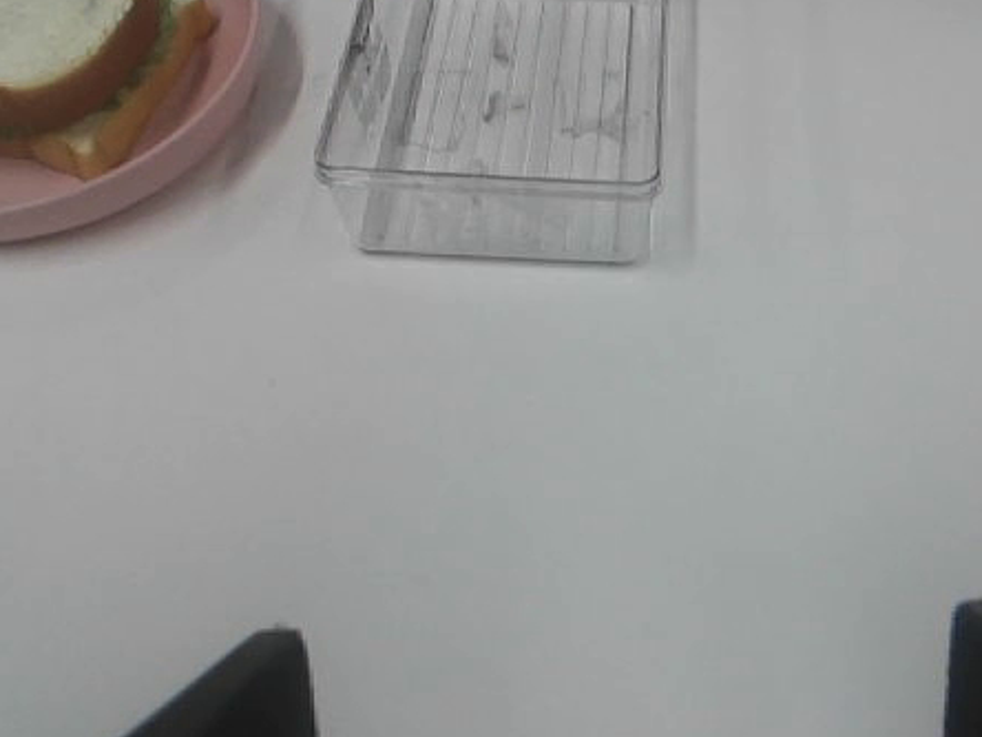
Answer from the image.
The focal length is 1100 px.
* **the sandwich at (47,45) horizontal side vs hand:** left
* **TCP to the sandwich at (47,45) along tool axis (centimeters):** 37.0
